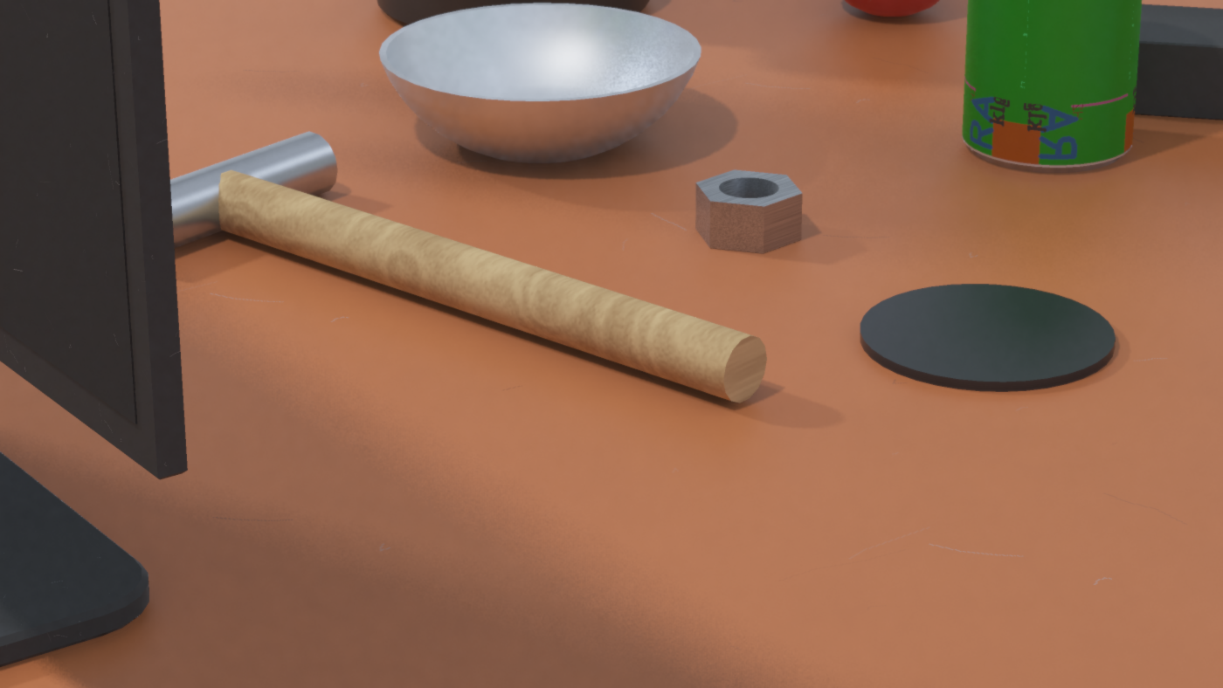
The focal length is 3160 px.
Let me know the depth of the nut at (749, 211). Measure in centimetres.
Close to 126 cm.

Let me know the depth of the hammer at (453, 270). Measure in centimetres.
Close to 120 cm.

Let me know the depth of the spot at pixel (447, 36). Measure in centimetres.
Close to 143 cm.

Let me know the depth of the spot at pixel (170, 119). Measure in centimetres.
Close to 142 cm.

